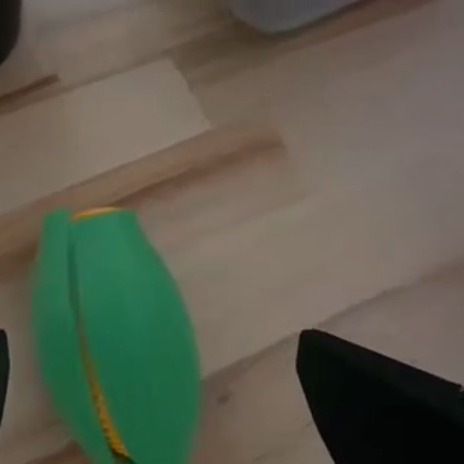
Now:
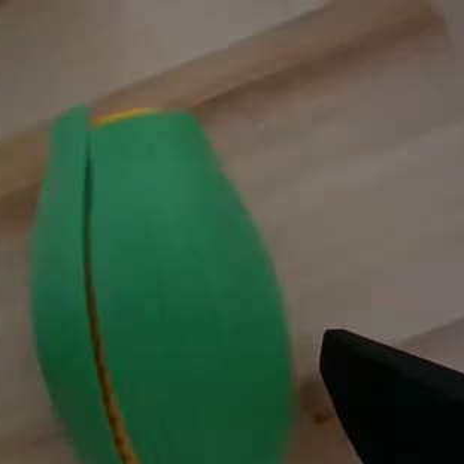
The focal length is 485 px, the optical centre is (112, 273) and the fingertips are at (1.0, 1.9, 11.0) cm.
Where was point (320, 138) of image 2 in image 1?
[210, 214]
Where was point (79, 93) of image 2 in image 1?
[44, 187]
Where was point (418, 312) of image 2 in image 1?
[280, 323]
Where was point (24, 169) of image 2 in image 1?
[7, 239]
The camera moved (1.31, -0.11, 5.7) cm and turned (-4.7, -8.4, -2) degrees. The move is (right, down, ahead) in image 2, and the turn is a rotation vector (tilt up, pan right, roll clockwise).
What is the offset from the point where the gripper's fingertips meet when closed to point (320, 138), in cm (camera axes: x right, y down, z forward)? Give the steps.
In image 1: (210, 214)
Lens distortion: small
With the camera's turn undone = (210, 214) rotated by (4.7, 8.4, 2) degrees = (292, 175)
Disparity in y = 175 − 138 = 37 px
Pixels from centre = 175 − 273 = -98 px
Depth = (focal length × move down − pixels from centre × move ahead) ÷ disparity = (485 × (-0.11) − (-98) × 5.7) ÷ 37 = (-53.35 − (-558.6)) ÷ 37 = 505.25 ÷ 37 = 13.7 cm
Right of the camera = (x − centre x) × depth ÷ focal length = (320 − 112) × 13.7 ÷ 485 = 5.9 cm
Down from the camera = (y − centre y) × depth ÷ focal length = (138 − 273) × 13.7 ÷ 485 = -3.8 cm
From the fingertips = (right, down, depth) − fingertips = (5.9, -3.8, 13.7) − (1.0, 1.9, 11.0) = (4.9, -5.7, 2.7) cm
Between the fingers? no
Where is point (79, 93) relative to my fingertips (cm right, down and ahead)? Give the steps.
In image 1: (44, 187)
Lens distortion: small
With the camera's turn undone = (44, 187) rotated by (4.7, 8.4, 2) degrees = (119, 145)
Disparity in y = 145 − 93 = 52 px
Pixels from centre = 145 − 273 = -128 px
Depth = (focal length × move down − pixels from centre × move ahead) ÷ disparity = (485 × (-0.11) − (-128) × 5.7) ÷ 52 = (-53.35 − (-729.6)) ÷ 52 = 676.25 ÷ 52 = 13.0 cm
Right of the camera = (x − centre x) × depth ÷ focal length = (79 − 112) × 13.0 ÷ 485 = -0.9 cm
Down from the camera = (y − centre y) × depth ÷ focal length = (93 − 273) × 13.0 ÷ 485 = -4.8 cm
From the fingertips = (right, down, depth) − fingertips = (-0.9, -4.8, 13.0) − (1.0, 1.9, 11.0) = (-1.9, -6.7, 2.0) cm
Between the fingers? no
